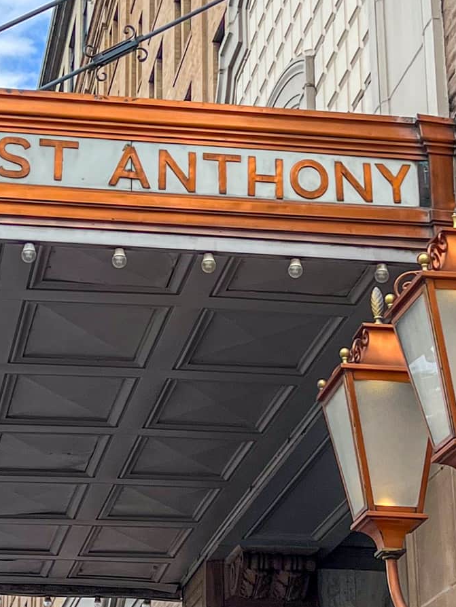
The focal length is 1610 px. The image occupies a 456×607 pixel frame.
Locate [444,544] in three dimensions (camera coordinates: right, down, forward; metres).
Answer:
(1.27, 1.41, 9.68)

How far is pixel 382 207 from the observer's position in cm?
974

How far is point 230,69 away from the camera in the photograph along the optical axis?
19026 millimetres

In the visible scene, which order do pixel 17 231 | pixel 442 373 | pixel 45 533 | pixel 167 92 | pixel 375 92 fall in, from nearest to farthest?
1. pixel 442 373
2. pixel 17 231
3. pixel 375 92
4. pixel 45 533
5. pixel 167 92

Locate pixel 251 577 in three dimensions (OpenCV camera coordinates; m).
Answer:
(0.23, 2.70, 16.20)

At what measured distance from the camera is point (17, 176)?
9339 millimetres

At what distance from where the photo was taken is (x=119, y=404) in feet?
42.0

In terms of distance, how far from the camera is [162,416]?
13.1 metres

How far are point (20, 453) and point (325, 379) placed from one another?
3153 mm

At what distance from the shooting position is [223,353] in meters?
11.8

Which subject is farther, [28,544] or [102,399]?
[28,544]

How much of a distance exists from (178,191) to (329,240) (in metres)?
0.96

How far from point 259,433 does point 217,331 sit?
93.0 inches

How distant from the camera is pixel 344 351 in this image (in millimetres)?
8050

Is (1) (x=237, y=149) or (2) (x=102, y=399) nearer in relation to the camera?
(1) (x=237, y=149)

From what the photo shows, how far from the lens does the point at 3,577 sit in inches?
692

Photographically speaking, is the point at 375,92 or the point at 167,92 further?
the point at 167,92

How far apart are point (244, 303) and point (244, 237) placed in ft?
4.28

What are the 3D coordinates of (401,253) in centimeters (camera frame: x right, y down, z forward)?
(105, -30, 981)

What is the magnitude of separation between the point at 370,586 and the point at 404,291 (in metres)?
9.68

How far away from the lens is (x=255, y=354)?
38.7 ft

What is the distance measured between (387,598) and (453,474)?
698 cm

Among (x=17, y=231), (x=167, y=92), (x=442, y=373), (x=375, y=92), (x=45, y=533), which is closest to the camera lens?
(x=442, y=373)
